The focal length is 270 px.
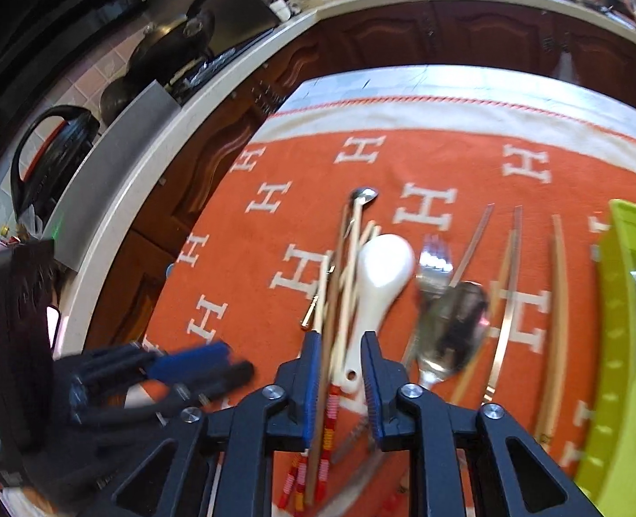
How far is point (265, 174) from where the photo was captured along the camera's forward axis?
0.325m

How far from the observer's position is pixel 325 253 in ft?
0.743

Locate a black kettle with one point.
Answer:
[49,158]

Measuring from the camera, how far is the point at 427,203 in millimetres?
208

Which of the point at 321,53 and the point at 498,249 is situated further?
the point at 321,53

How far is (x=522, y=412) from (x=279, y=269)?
22.2 centimetres

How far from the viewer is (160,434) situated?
0.052 m

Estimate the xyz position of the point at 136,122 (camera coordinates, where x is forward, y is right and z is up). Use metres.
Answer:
(0.351, -0.324, 0.242)

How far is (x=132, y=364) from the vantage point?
0.433ft

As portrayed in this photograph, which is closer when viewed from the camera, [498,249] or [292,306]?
[498,249]

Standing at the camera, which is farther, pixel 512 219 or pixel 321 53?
pixel 321 53

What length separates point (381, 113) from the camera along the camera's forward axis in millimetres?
295

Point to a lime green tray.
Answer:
(625, 347)

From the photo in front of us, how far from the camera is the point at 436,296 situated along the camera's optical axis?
153 millimetres

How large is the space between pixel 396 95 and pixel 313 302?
296mm

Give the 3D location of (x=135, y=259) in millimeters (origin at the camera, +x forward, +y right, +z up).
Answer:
(368, -300, 3)

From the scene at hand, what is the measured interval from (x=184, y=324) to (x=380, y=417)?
0.257 meters

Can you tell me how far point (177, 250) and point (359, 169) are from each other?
353 mm

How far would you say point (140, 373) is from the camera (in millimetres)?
136

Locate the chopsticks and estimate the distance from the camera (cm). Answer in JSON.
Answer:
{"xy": [326, 391], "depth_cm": 16.5}
